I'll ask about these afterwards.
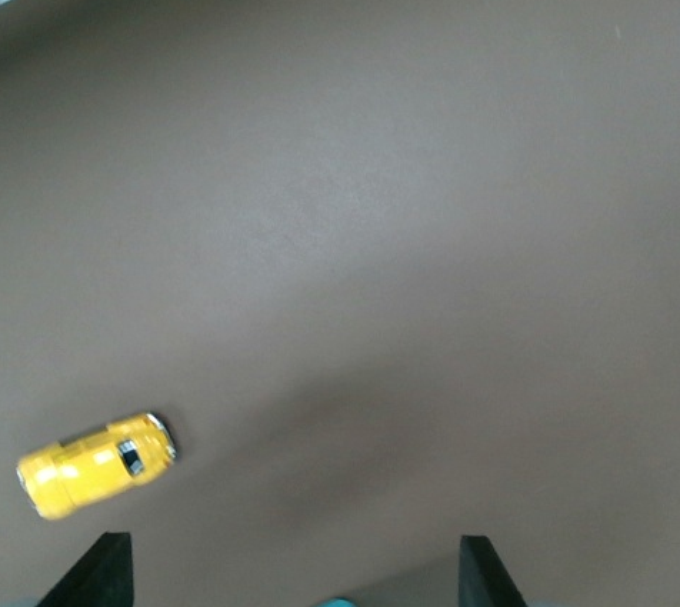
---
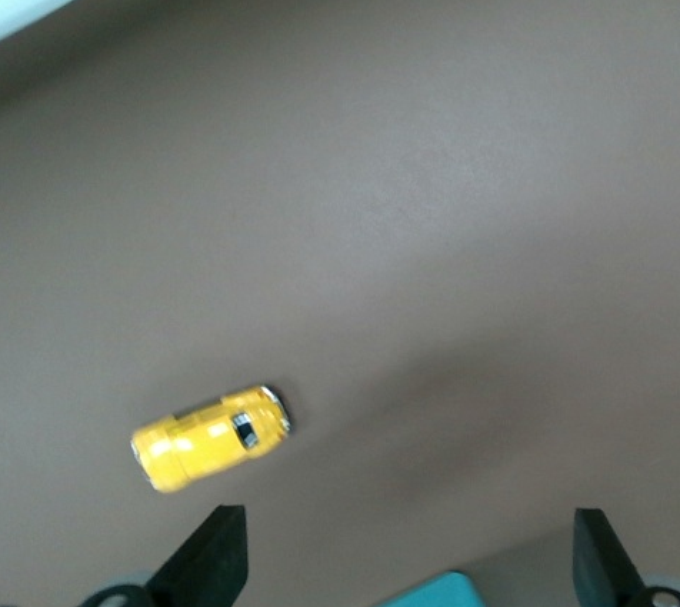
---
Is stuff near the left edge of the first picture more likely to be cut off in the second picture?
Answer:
no
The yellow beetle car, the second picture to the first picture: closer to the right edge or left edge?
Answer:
left edge
